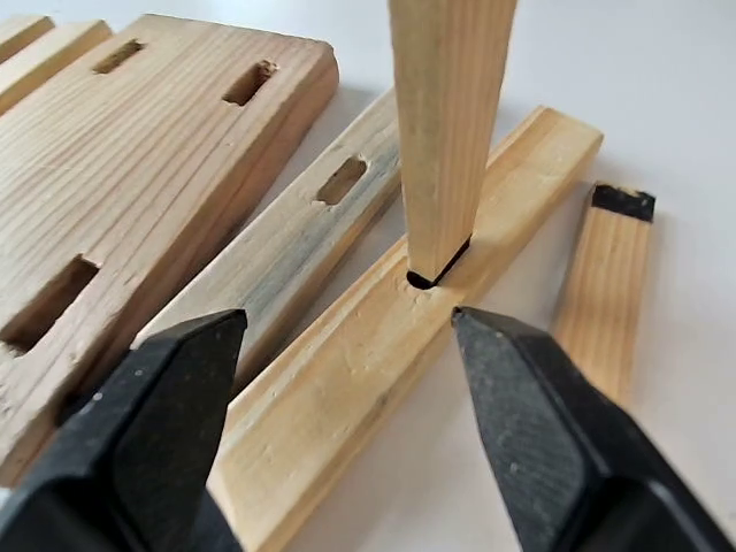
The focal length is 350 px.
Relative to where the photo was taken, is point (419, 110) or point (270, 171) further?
point (270, 171)

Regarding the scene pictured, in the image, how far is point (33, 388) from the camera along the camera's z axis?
0.357ft

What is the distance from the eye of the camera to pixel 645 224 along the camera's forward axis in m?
0.143

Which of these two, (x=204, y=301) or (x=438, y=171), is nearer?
(x=438, y=171)

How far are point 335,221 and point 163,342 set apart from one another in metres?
0.086

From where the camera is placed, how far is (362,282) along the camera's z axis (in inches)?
5.05

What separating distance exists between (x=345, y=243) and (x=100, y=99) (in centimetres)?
15.0

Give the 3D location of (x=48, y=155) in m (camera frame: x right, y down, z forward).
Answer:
(-0.141, -0.063, 0.156)

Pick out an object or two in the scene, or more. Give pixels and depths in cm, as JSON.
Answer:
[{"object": "flat crossbar", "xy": [604, 289], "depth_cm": 12.9}, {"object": "upright crossbar", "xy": [449, 125], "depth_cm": 7.4}]

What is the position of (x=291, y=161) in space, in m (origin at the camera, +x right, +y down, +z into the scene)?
(-0.037, -0.071, 0.185)

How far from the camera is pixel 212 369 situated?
0.080 metres

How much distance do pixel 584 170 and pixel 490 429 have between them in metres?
0.135

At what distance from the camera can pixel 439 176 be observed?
83 millimetres

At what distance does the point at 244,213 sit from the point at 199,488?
0.403ft

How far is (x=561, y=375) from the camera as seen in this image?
0.061 meters

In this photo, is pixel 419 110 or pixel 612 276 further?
pixel 612 276

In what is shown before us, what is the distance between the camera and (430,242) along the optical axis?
10.6 cm

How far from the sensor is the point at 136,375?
0.062m
